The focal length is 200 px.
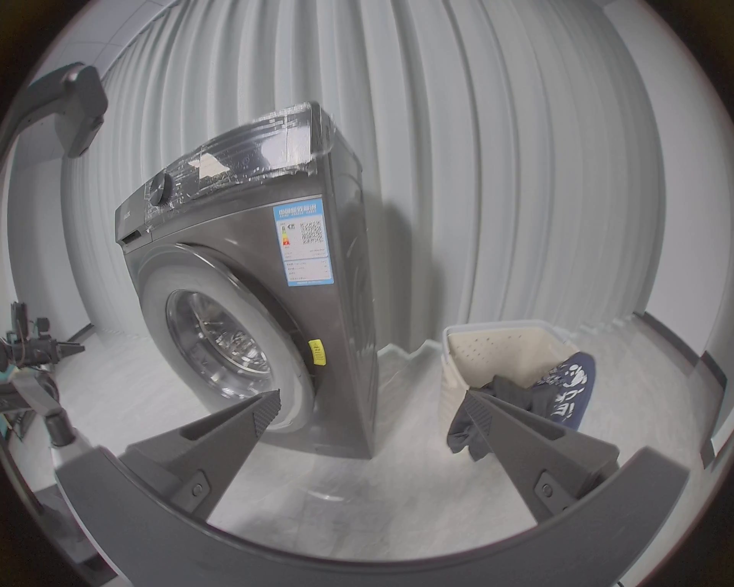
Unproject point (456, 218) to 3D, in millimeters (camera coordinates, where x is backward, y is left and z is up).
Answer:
(-709, -346, 292)

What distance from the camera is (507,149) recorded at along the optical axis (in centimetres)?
55.1

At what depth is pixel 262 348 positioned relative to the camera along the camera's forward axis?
29.1 cm

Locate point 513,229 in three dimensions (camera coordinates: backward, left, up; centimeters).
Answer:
(-65.6, -57.1, 25.2)

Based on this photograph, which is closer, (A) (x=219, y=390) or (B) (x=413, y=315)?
(A) (x=219, y=390)

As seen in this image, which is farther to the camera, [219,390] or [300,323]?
[219,390]

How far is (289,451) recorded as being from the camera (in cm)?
54.3

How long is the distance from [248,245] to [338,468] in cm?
66.5

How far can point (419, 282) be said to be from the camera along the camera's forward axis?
2.626 feet

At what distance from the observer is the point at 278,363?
0.289 meters

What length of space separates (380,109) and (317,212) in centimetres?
70.2

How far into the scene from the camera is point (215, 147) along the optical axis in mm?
193

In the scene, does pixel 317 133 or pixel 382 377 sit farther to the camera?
pixel 382 377

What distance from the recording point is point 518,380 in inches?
23.65

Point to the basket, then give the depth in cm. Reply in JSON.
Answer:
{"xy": [500, 349], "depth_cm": 57.5}

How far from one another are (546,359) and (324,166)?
2.524 feet

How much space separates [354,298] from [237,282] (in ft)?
0.630

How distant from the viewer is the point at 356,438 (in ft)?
1.437
